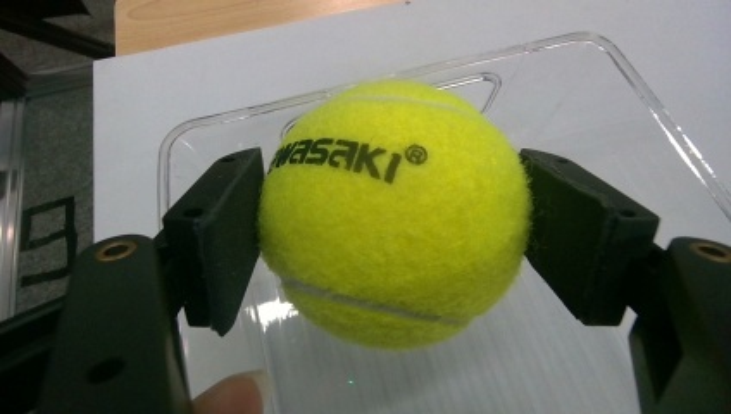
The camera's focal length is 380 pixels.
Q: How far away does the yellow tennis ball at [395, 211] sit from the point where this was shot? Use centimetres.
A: 7.5 cm
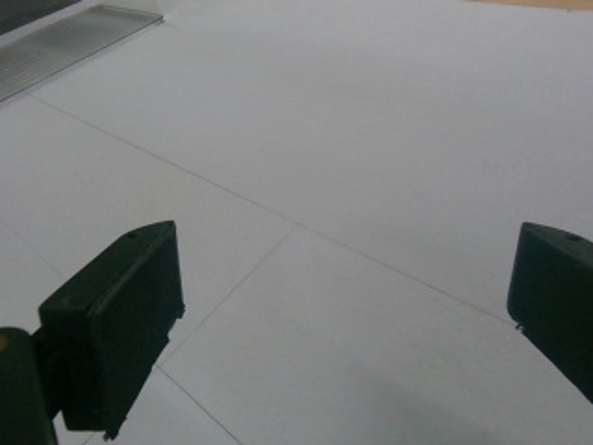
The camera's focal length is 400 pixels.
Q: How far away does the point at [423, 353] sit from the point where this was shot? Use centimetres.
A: 15.3 cm
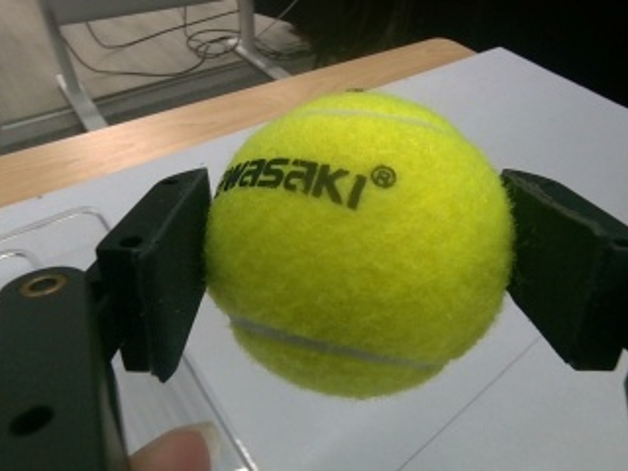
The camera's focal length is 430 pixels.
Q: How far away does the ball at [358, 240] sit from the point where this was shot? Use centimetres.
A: 6.6 cm
